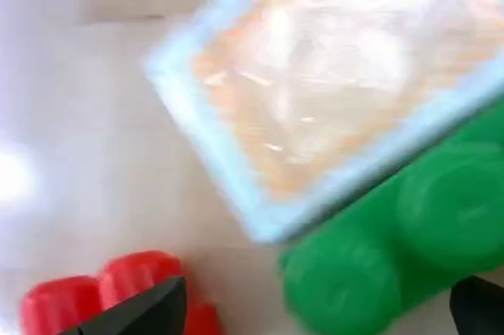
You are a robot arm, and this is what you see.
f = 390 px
> If a depth image from this camera shows near things brighter, would the green brick at (464, 208) appear brighter than the small red brick at (140, 273)?
yes
> If a robot misplaced the small red brick at (140, 273) onto the green brick at (464, 208)'s location, which direction in the image fixes it, right or left?
left
> In a 1x2 grid whose cells are indexed by increasing x, which cell contains the orange card at (361, 90), column 1 or column 0?
column 1
> Is the green brick at (464, 208) closer to the image's left edge than to its right edge?
no
> With the camera held level facing north, which way from centre lies the orange card at (361, 90), east or west?
east
> If the gripper traveled in a straight line from the camera to each object, which trip would be shorter, the small red brick at (140, 273) or the green brick at (464, 208)?
the green brick
